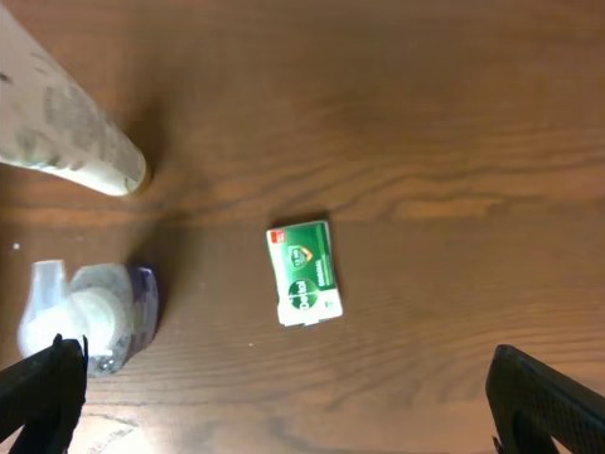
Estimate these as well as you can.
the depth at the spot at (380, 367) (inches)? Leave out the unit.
15.6

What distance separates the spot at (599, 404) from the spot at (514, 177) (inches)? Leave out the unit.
16.2

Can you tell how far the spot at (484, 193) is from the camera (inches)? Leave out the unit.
16.8

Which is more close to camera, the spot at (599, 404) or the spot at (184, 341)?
spot at (599, 404)

